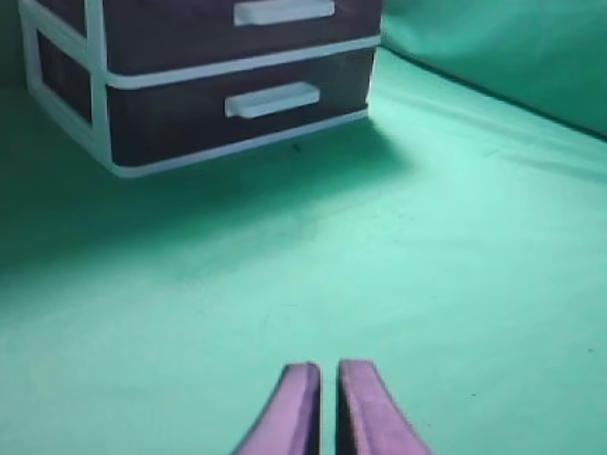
Prompt: From this vantage point, how far off is the spot at pixel x=87, y=292 in millimeters? Number only.
Response: 526

Prompt: distance camera the spot at pixel x=190, y=166
(Unit: millimeters) Number only.
Response: 701

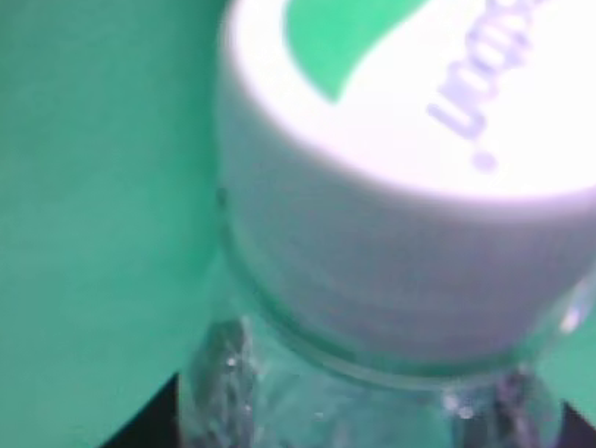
Prompt: From this vantage point, how far off is the spot at pixel x=104, y=154 in millimeters? Number only.
Response: 430

Prompt: distance camera the spot at pixel x=201, y=447
(Unit: millimeters) Number only.
Response: 84

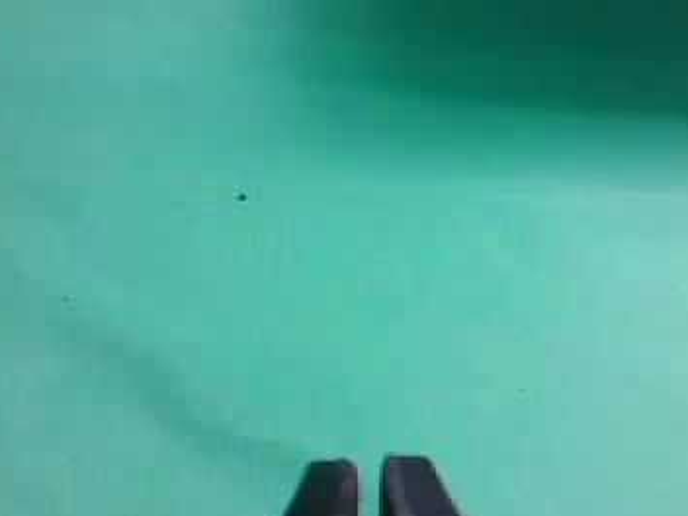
Prompt: From this vantage point, how far off is the spot at pixel x=563, y=137 in millimeters? Number only.
Response: 432

Prompt: distance camera the spot at pixel x=305, y=360
(Unit: millimeters) Number only.
Response: 314

